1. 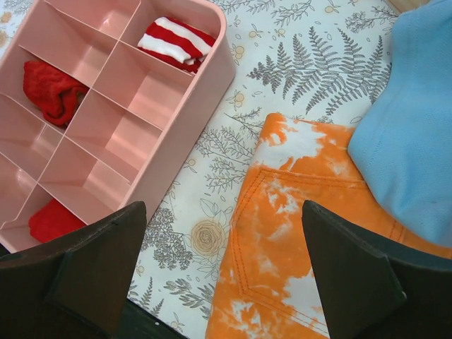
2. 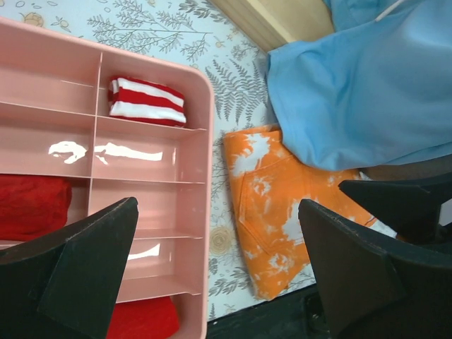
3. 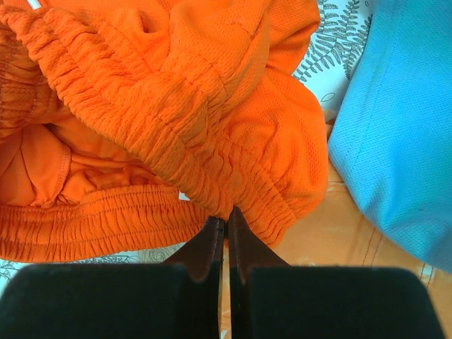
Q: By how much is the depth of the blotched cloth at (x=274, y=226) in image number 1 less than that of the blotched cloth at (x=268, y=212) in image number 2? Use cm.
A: 14.4cm
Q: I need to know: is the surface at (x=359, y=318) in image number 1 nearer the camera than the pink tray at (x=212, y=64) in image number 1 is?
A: yes
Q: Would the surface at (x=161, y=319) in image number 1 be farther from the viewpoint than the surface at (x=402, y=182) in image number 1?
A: yes
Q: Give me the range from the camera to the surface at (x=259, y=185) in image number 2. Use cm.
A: approximately 40.2cm
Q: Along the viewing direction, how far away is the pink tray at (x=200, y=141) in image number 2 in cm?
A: approximately 31.8cm
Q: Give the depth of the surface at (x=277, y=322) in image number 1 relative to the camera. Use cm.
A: approximately 24.6cm
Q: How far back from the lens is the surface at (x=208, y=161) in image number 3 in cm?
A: approximately 14.2cm
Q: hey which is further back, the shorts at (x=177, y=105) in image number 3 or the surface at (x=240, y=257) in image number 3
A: the shorts at (x=177, y=105) in image number 3
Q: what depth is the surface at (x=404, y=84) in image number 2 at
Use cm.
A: approximately 34.5cm
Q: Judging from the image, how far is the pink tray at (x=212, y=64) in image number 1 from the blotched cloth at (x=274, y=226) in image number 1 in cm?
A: approximately 16.3cm
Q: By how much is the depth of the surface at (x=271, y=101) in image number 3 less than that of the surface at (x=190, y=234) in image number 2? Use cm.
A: 14.8cm
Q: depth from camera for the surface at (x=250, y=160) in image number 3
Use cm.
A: approximately 15.6cm
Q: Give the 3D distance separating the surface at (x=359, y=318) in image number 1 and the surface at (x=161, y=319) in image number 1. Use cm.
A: approximately 28.1cm
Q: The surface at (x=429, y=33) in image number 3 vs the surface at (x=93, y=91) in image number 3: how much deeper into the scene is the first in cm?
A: approximately 7.7cm
